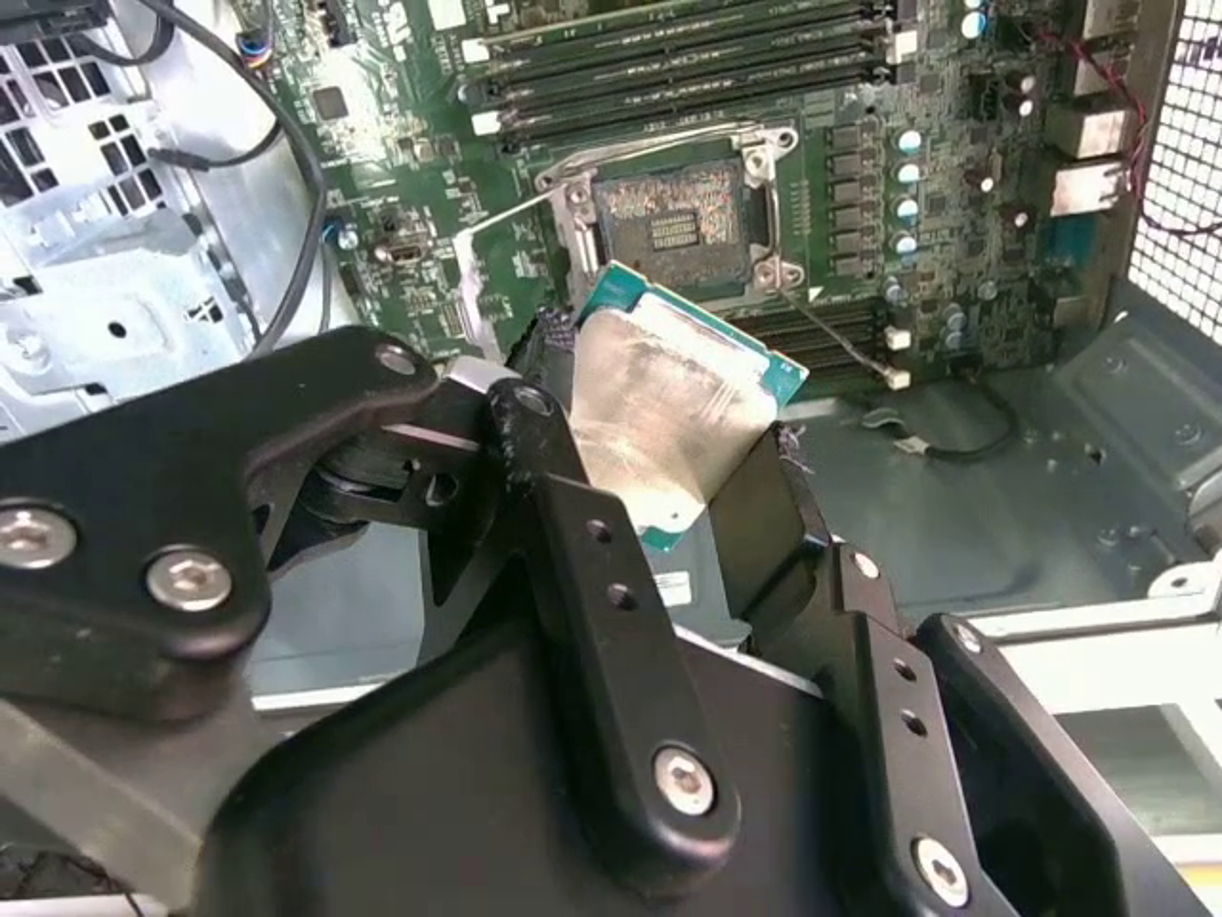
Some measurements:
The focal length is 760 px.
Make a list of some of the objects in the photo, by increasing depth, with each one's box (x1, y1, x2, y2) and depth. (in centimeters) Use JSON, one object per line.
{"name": "black cable", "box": [69, 15, 176, 67], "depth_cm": 26.2}
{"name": "green computer motherboard", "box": [271, 0, 1134, 392], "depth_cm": 29.6}
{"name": "black cable", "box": [147, 120, 283, 172], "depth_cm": 30.1}
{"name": "black cable", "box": [863, 376, 1022, 464], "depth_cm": 31.9}

